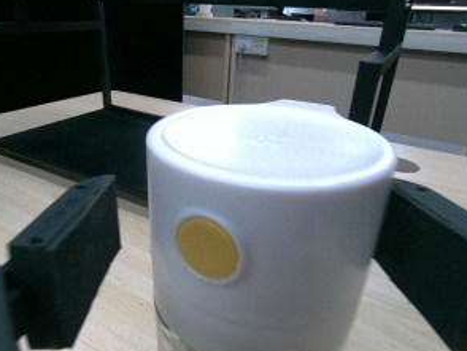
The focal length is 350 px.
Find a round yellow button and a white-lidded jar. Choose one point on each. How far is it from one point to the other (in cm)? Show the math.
Round yellow button: pixel (207, 246), depth: about 6.8 cm
White-lidded jar: pixel (270, 173), depth: about 6.3 cm
Difference in the image plane: about 1.8 cm
Depth difference = 6.8 - 6.3 = 0.5 cm
Total distance = sqrt(difference in the image plane^2 + depth difference^2) = sqrt(1.8^2 + 0.5^2) = 1.9 cm
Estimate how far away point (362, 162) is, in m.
0.07
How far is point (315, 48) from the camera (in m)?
1.45
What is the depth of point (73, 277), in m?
0.07
